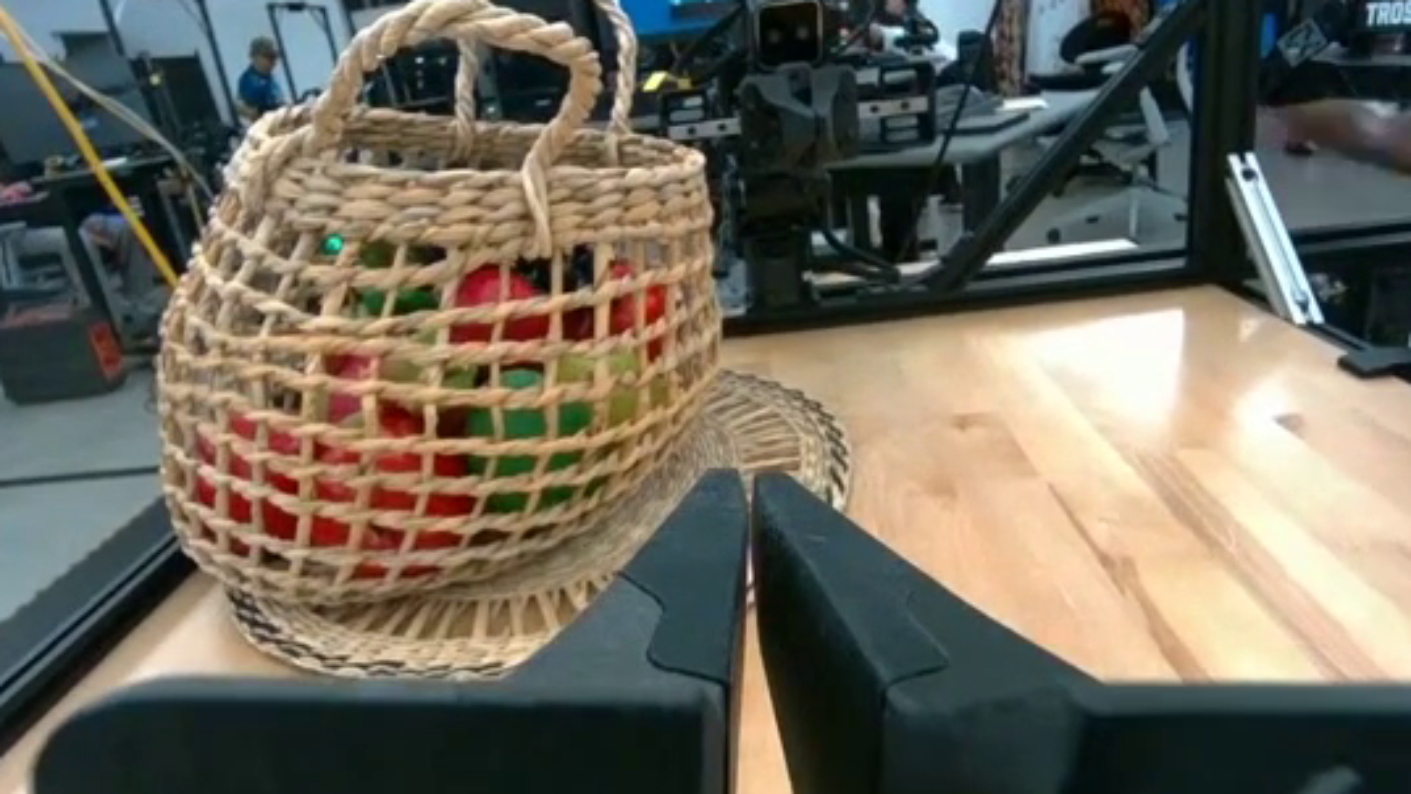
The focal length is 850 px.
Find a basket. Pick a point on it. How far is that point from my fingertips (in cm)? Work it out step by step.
Where the fingertips would meet: at (742, 518), depth ≈ 11.0 cm
Basket: at (442, 322), depth ≈ 36.2 cm
Forward = object depth − fingertip depth = 36.2 − 11.0 = 25.2 cm
Right of the fingertips ≈ -10.4 cm
Down from the fingertips ≈ -3.9 cm
Distance = √(forward² + right² + down²) = √(25.2² + (-10.4)² + (-3.9)²) = 27.5 cm
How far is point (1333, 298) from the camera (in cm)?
69.2
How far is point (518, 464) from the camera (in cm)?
38.1
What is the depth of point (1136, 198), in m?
3.81
